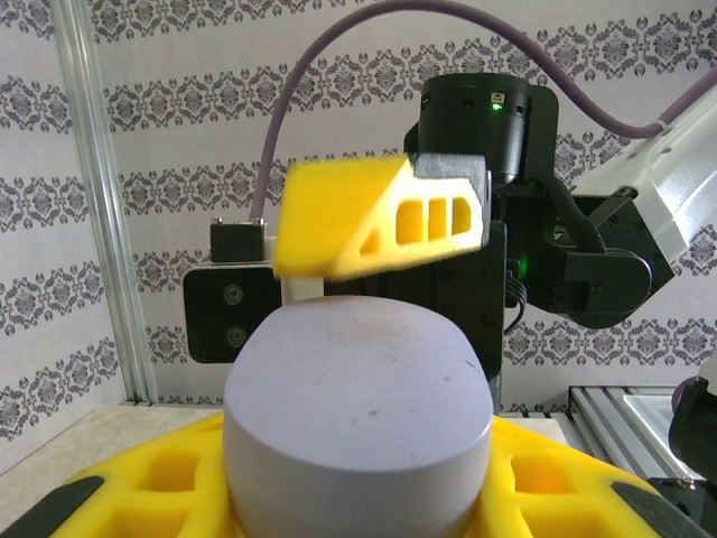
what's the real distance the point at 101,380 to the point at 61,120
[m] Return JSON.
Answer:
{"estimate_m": 0.418}
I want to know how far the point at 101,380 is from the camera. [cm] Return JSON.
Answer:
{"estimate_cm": 73.0}
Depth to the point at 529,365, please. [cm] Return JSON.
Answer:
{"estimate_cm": 66.7}
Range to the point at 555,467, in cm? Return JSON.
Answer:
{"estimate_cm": 6.4}
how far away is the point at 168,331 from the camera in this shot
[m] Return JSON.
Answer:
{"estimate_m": 0.776}
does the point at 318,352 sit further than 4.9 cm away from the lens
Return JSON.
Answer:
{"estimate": true}
